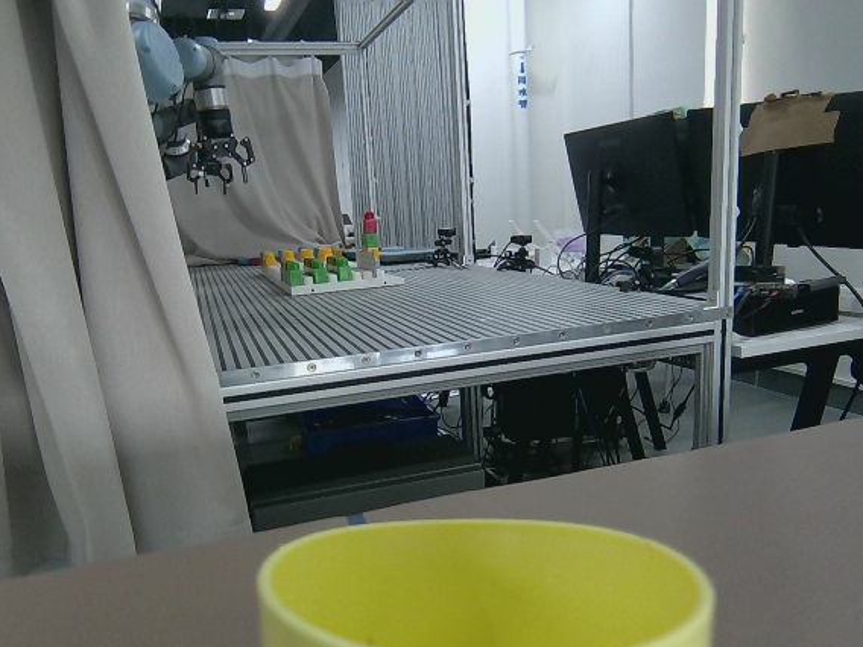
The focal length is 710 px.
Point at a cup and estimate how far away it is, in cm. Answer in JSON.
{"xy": [464, 623], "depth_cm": 14.8}
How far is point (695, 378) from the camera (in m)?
1.25
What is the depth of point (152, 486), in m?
0.90
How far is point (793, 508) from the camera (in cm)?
39.7
